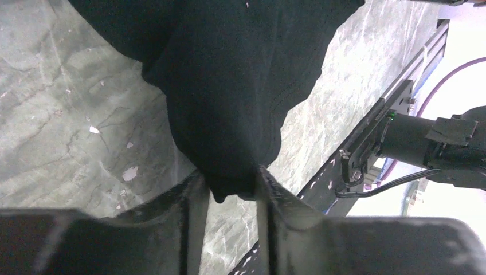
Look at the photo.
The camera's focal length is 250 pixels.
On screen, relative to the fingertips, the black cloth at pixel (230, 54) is higher.
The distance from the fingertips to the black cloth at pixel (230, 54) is 66 mm.
